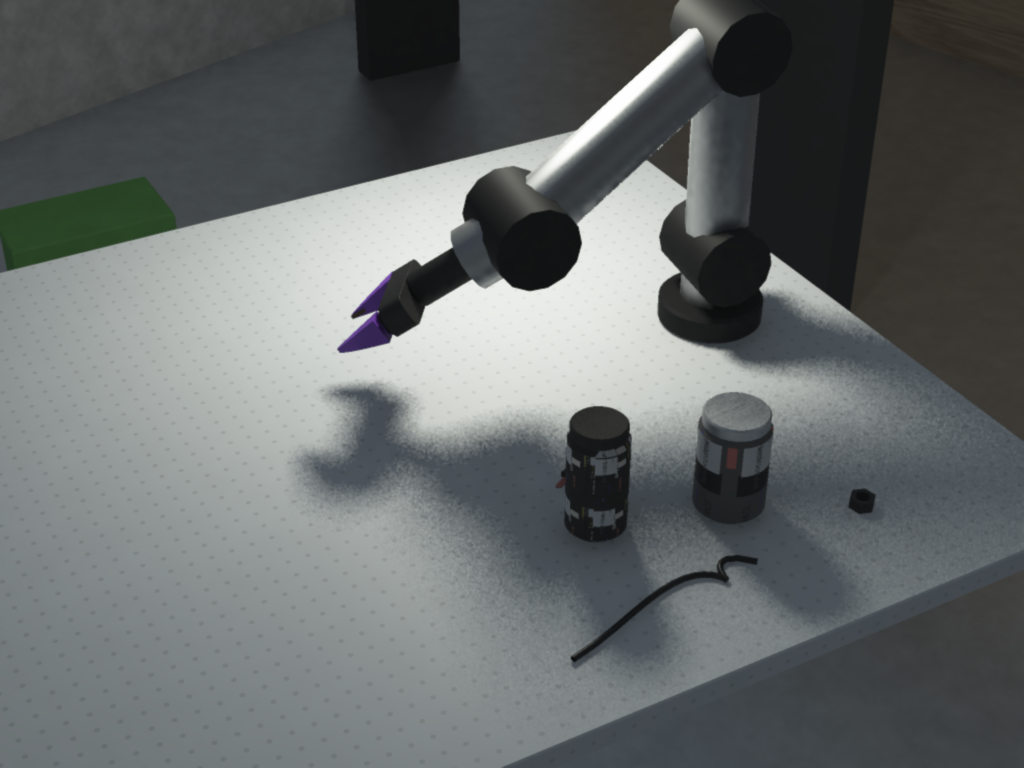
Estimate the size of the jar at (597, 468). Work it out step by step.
Physical span ≈ 14.5 cm
Edge pixels: (596, 541), (599, 406)
Apparent span = √((599 - 596)² + (541 - 406)²) = 135 px
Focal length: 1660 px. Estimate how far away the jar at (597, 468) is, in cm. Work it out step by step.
Depth = focal length × physical span / apparent span = 1660 × 14.5 / 135 = 178.3 cm
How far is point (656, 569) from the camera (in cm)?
172.0
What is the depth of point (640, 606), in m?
1.67
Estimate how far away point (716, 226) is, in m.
2.00
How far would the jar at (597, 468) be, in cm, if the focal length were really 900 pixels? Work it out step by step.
Depth = focal length × physical span / apparent span = 900 × 14.5 / 135 = 96.7 cm
